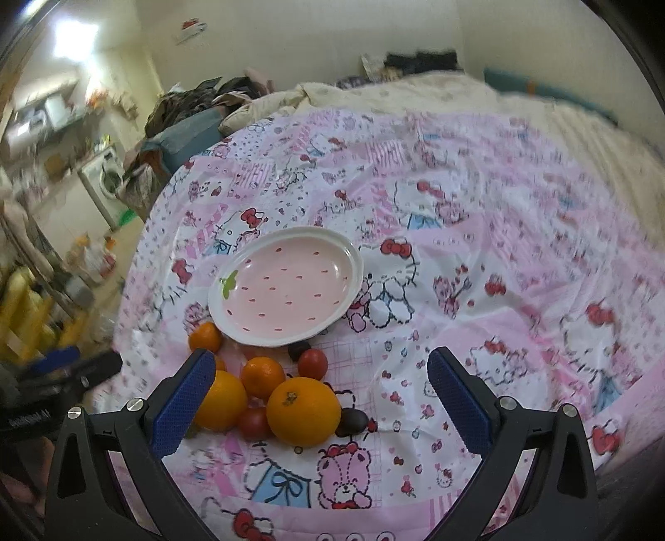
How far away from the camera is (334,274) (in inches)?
13.04

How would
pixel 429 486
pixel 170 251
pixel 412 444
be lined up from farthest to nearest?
pixel 170 251
pixel 412 444
pixel 429 486

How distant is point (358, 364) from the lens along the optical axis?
0.234 m

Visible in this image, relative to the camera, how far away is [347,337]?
10.17 inches

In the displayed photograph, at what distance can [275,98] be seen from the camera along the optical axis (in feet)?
2.799

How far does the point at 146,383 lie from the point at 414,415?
29.9 centimetres

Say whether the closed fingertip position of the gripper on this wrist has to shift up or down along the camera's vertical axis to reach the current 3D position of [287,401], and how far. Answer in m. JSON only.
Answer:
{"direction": "down", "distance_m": 0.060}

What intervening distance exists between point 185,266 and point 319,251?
21.7cm

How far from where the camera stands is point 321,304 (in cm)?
30.2

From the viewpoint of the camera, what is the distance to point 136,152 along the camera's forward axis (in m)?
0.814

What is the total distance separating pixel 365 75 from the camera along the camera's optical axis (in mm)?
1215

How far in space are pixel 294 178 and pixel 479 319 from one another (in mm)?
436

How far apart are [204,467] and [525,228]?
0.485 meters

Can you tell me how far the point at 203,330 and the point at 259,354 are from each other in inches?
2.86

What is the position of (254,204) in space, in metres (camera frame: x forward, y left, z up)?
(0.480, 0.132, 0.144)

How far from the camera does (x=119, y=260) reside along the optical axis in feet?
5.074

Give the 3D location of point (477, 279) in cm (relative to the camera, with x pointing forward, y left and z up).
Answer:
(26.8, -18.7, -0.3)

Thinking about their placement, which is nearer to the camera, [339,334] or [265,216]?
[339,334]

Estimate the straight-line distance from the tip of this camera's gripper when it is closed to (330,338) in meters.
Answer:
0.137

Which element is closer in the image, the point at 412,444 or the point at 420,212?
the point at 412,444

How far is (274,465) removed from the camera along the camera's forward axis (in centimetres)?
17.4

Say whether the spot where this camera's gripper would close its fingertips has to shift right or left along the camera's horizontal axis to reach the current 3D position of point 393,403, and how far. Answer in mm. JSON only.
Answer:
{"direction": "right", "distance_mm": 60}

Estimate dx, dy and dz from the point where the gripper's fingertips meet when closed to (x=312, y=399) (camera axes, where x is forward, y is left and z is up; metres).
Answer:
(0.055, 0.009, -0.058)

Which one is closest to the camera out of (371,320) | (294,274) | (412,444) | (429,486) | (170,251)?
(429,486)

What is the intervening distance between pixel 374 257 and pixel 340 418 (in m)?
0.203

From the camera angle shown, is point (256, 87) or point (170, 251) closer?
point (170, 251)

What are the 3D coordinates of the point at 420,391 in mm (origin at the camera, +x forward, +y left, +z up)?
(196, -86, -100)
